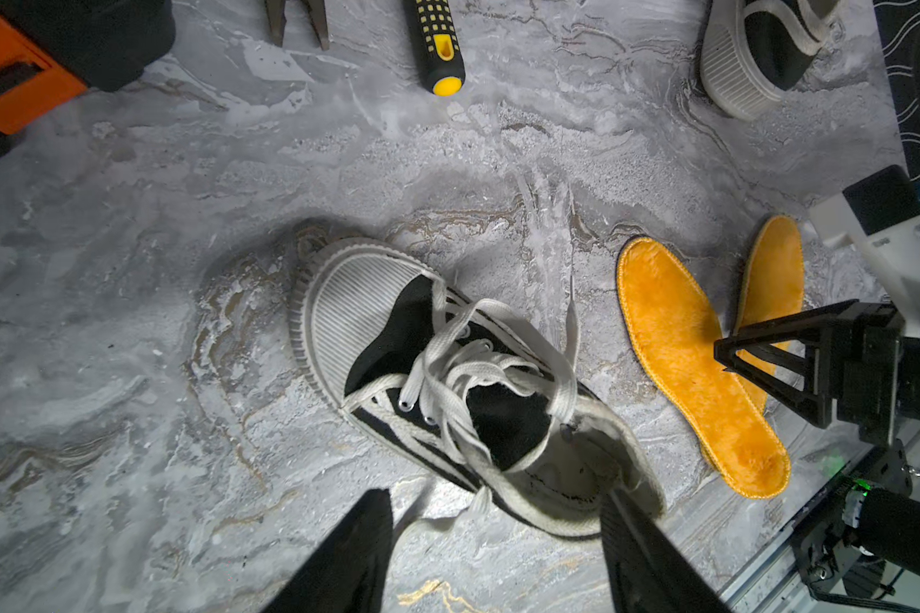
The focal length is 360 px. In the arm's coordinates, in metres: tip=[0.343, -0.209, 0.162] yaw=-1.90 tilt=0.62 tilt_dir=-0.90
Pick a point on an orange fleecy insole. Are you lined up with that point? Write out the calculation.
Orange fleecy insole: at (667, 309)
Going straight down, the gripper lands at: (438, 430)
Error right in the image ≈ 0.202 m
Error up in the image ≈ 0.057 m
Image right, in the arm's axes = (cos(yaw), sin(yaw)) = (cos(-1.90), sin(-1.90)) = (-0.323, -0.946)
Image up, in the arm's axes = (-sin(yaw), cos(yaw)) = (0.946, -0.323)
Move = error right × image right + error up × image up = 0.202 × (-0.323, -0.946) + 0.057 × (0.946, -0.323) = (-0.011, -0.210) m
New position = tip + move = (0.343, -0.209) + (-0.011, -0.210) = (0.332, -0.419) m
Distance to move = √((-0.011)² + (-0.210)²) = 0.210 m
Lined up (within 0.02 m)? 0.210 ≥ 0.02, so no
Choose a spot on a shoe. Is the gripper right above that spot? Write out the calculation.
Shoe: at (440, 372)
Going straight down, the gripper lands at: (438, 430)
Error right in the image ≈ 0.001 m
Error up in the image ≈ 0.025 m
Image right, in the arm's axes = (cos(yaw), sin(yaw)) = (cos(-1.90), sin(-1.90)) = (-0.323, -0.946)
Image up, in the arm's axes = (-sin(yaw), cos(yaw)) = (0.946, -0.323)
Move = error right × image right + error up × image up = 0.001 × (-0.323, -0.946) + 0.025 × (0.946, -0.323) = (0.023, -0.009) m
New position = tip + move = (0.343, -0.209) + (0.023, -0.009) = (0.366, -0.218) m
Distance to move = √(0.023² + (-0.009)²) = 0.025 m
Lined up (within 0.02 m)? 0.025 ≥ 0.02, so no
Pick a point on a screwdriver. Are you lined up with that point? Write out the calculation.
Screwdriver: at (433, 32)
Going straight down, the gripper lands at: (438, 430)
Error right in the image ≈ 0.004 m
Error up in the image ≈ 0.206 m
Image right, in the arm's axes = (cos(yaw), sin(yaw)) = (cos(-1.90), sin(-1.90)) = (-0.323, -0.946)
Image up, in the arm's axes = (-sin(yaw), cos(yaw)) = (0.946, -0.323)
Move = error right × image right + error up × image up = 0.004 × (-0.323, -0.946) + 0.206 × (0.946, -0.323) = (0.194, -0.070) m
New position = tip + move = (0.343, -0.209) + (0.194, -0.070) = (0.537, -0.279) m
Distance to move = √(0.194² + (-0.070)²) = 0.206 m
Lined up (within 0.02 m)? 0.206 ≥ 0.02, so no
